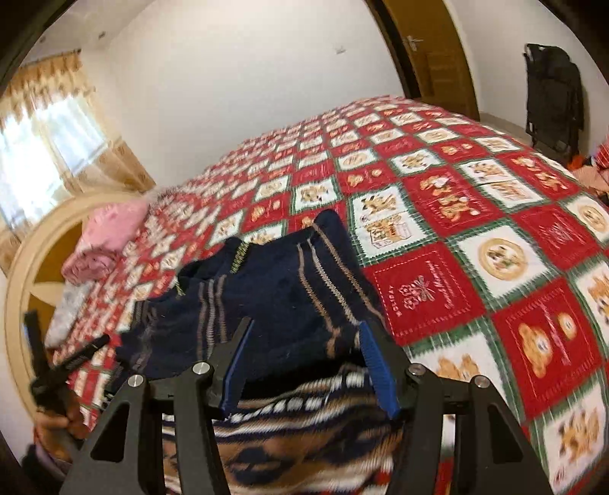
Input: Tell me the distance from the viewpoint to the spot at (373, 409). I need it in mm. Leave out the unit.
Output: 116
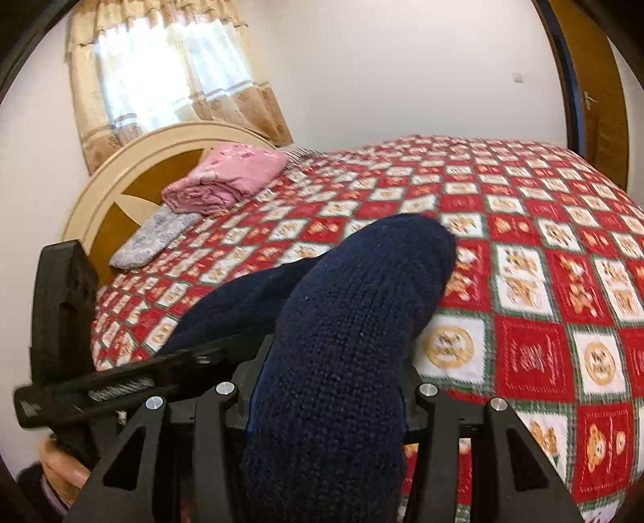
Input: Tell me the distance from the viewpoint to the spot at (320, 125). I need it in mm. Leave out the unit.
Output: 1804
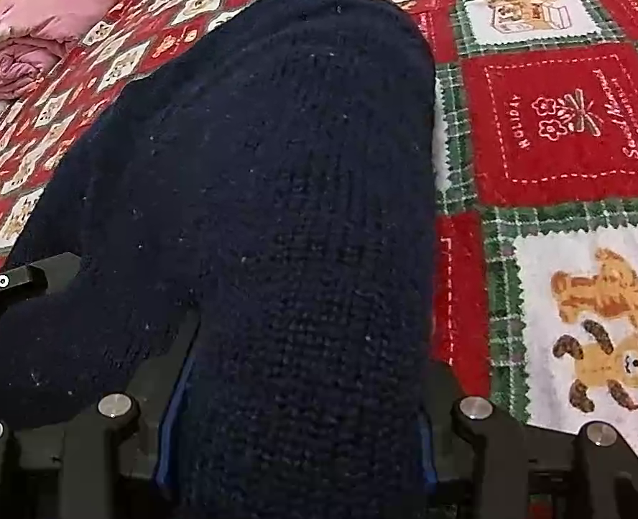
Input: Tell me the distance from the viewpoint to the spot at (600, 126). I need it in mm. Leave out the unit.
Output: 146
